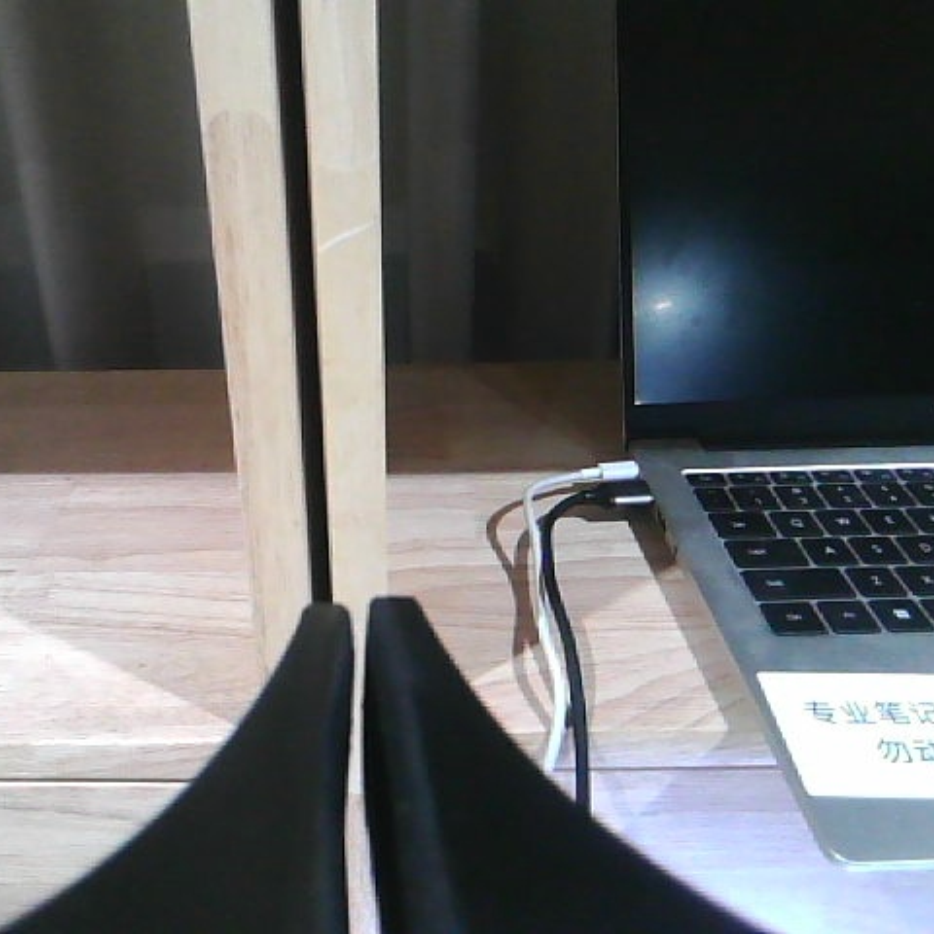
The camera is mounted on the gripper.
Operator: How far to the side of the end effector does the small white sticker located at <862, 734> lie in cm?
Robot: About 16.0 cm to the right.
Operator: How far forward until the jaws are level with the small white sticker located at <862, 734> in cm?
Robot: Approximately 14.5 cm.
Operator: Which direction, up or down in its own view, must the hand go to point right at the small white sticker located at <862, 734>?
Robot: Move the hand down.
